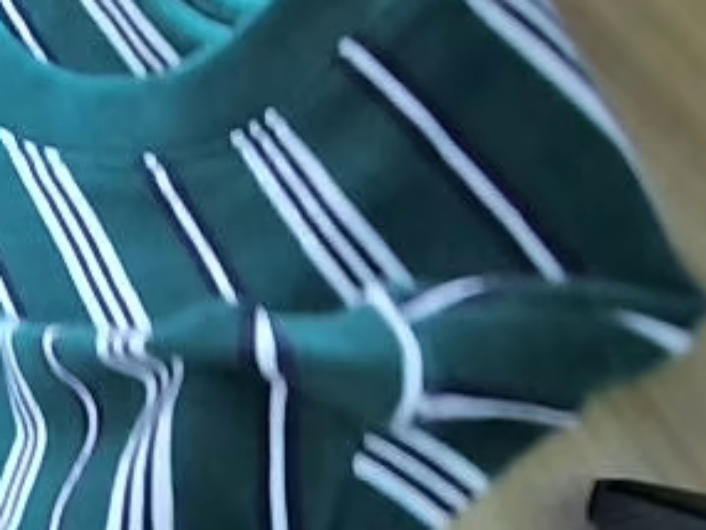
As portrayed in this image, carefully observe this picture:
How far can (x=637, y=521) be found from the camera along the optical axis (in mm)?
94

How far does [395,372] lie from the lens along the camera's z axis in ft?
0.328

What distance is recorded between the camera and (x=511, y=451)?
10.0cm

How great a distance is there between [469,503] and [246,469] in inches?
1.19

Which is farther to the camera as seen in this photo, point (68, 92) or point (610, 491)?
point (68, 92)

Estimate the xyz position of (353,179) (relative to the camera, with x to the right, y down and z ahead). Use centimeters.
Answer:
(0.0, -1.2, 11.9)

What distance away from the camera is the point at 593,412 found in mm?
102

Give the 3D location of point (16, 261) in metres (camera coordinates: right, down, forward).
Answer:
(-0.062, -0.002, 0.134)

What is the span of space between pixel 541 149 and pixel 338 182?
28 mm

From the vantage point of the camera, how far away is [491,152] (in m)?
0.113

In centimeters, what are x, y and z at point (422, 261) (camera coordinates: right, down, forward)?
(1.0, 0.0, 11.2)

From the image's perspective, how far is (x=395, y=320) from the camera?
4.09 inches

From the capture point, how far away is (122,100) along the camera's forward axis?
139 millimetres

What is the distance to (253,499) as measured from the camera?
9.9 centimetres

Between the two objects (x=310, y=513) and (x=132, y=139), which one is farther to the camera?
(x=132, y=139)

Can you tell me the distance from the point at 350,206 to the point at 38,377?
0.189ft

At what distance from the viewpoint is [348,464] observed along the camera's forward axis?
0.329 feet

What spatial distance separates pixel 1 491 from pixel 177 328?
0.042 m

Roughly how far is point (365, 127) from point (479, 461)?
5.2 cm

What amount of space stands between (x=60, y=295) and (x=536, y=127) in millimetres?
80
